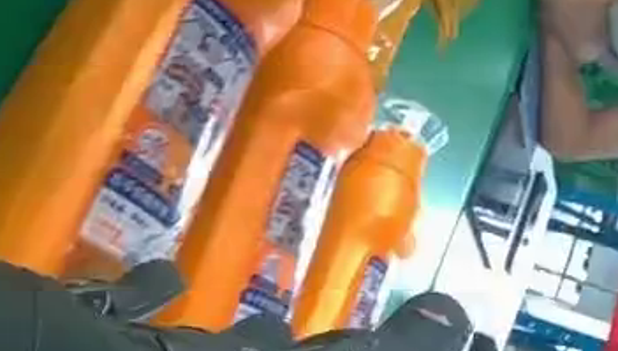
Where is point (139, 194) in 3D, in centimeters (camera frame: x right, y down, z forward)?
(-5.7, 0.6, 25.4)

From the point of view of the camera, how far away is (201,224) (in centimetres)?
33.9

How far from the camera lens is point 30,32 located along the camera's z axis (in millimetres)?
283

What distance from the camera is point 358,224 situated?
18.73 inches

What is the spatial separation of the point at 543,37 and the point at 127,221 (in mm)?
872

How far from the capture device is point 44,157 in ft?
0.776

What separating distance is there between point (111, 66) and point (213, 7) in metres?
0.046

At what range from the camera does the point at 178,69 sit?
0.862 feet

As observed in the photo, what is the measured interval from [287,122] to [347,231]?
127 mm

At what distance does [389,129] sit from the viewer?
0.526 meters

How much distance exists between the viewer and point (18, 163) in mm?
237

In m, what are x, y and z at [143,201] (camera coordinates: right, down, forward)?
(-0.056, 0.009, 0.256)

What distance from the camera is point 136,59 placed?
25.3 cm

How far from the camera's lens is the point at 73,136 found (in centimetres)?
24.0

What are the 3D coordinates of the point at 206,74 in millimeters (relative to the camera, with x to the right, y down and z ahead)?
(-37, -36, 272)

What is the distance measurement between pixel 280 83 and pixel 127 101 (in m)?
0.126
